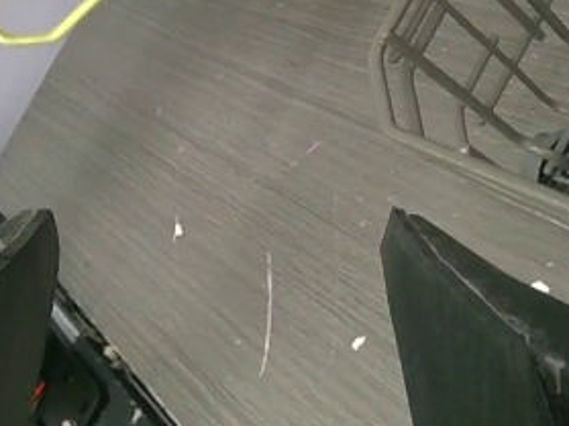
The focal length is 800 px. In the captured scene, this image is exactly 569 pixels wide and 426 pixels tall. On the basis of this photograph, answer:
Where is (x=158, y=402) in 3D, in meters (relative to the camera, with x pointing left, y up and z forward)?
(0.086, -0.127, 0.551)

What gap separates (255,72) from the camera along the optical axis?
1.963 ft

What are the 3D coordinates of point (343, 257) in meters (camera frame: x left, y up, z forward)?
(-0.035, -0.026, 0.489)

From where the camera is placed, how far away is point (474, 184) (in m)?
0.446

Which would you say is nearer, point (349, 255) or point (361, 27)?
point (349, 255)

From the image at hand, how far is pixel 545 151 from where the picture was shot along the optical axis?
0.381 m

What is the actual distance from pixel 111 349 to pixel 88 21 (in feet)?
1.190

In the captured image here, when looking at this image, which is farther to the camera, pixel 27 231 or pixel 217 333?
pixel 217 333

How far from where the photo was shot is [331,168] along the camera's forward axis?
0.517 meters

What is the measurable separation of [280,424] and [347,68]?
0.231m

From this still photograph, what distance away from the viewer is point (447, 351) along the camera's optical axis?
114mm

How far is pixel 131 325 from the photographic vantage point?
0.595 m

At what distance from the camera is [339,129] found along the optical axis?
0.524 m

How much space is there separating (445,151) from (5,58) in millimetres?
690

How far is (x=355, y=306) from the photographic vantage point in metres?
0.471

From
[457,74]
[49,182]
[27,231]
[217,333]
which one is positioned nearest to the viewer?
[27,231]

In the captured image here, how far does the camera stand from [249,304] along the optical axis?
52.5cm

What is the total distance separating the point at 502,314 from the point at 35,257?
7.7 cm

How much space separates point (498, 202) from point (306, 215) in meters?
0.130

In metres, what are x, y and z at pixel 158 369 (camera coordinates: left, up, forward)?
(0.088, -0.107, 0.561)

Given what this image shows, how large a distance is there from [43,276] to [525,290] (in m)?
0.082

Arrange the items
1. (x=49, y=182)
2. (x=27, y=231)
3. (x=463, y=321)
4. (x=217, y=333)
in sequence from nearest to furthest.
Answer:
(x=463, y=321) → (x=27, y=231) → (x=217, y=333) → (x=49, y=182)
